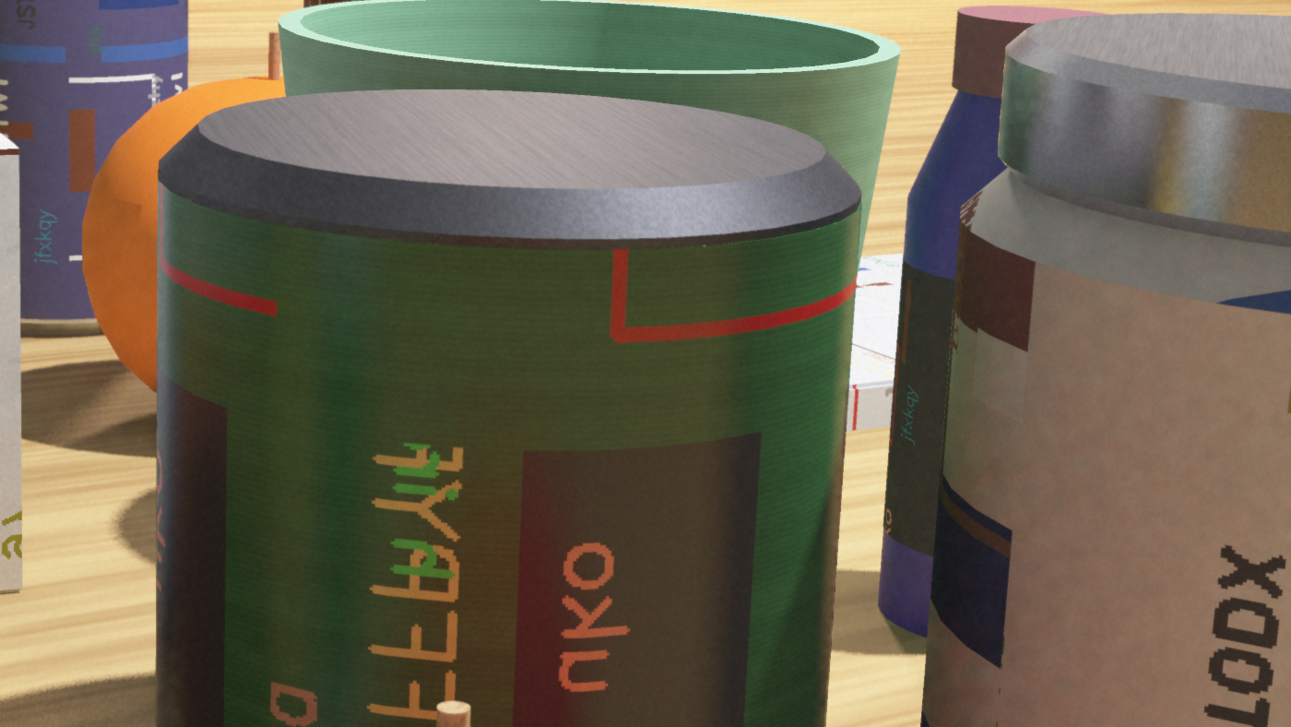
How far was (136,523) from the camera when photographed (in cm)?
49.9

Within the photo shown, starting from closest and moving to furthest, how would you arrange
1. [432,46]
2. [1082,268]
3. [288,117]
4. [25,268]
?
[1082,268]
[288,117]
[432,46]
[25,268]

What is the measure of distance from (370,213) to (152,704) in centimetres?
18.7

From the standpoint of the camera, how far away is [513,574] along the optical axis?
0.815ft

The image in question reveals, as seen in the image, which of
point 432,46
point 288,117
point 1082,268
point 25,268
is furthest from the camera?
point 25,268

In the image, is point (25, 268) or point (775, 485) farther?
point (25, 268)

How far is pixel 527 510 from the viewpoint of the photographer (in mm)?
247

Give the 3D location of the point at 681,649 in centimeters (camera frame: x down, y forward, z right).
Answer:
(2.8, 25.6, 0.3)

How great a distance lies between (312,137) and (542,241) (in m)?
0.038

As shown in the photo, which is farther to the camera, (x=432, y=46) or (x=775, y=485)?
(x=432, y=46)

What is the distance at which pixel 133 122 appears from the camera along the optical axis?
0.637 metres

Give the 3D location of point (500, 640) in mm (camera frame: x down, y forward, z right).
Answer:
(27, 250, -14)

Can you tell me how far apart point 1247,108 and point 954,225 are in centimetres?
19.8

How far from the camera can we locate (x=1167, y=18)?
301 millimetres

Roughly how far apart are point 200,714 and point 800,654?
6.2cm

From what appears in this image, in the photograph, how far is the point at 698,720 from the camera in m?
0.259

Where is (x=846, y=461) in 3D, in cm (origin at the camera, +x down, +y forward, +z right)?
(2.1, 56.7, 4.4)

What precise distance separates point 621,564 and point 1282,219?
70mm

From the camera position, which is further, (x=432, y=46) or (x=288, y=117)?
(x=432, y=46)

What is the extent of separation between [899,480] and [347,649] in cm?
22.0

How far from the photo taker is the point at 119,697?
412 millimetres

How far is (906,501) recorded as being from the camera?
457 millimetres

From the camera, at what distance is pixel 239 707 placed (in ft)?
0.856
